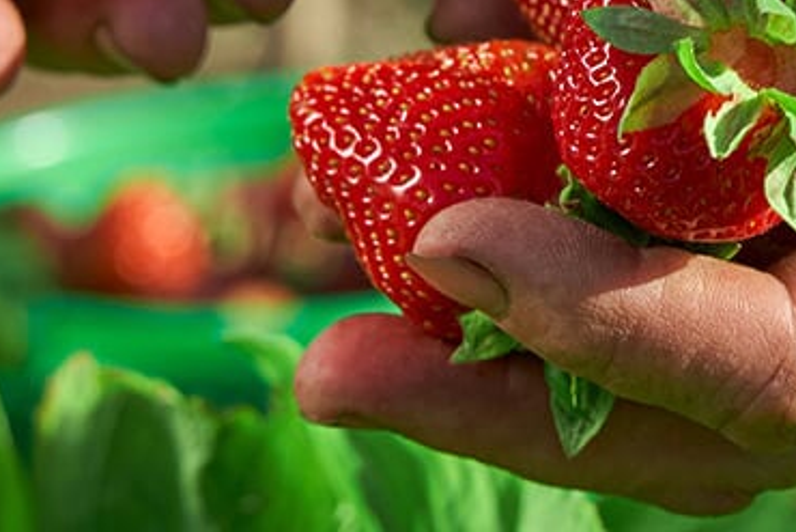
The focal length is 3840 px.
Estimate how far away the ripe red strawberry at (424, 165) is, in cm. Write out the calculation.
Opposite edges: (454, 45), (454, 343)
True span ≈ 3.8 cm
Span in pixels = 343 − 45 = 298 px
Distance from the camera = focal length × true span ÷ span in pixels = 3840 × 3.8 ÷ 298 = 49.0 cm
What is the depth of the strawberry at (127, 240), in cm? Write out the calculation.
Opposite edges: (59, 249), (212, 248)
True span ≈ 3.6 cm
Span in pixels = √((212 − 59)² + (249 − 248)²) = 153 px
Distance from the camera = focal length × true span ÷ span in pixels = 3840 × 3.6 ÷ 153 = 90.4 cm
